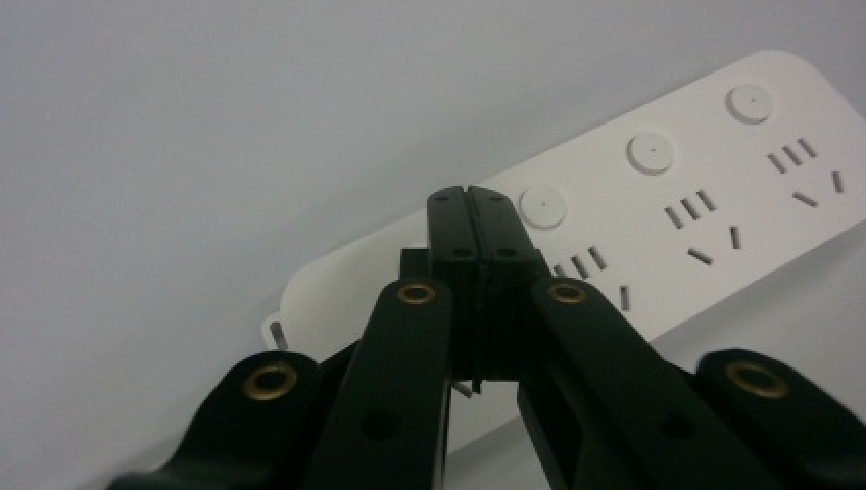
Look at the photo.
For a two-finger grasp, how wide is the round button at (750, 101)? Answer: 1.5 cm
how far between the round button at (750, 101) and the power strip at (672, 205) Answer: 5.0 cm
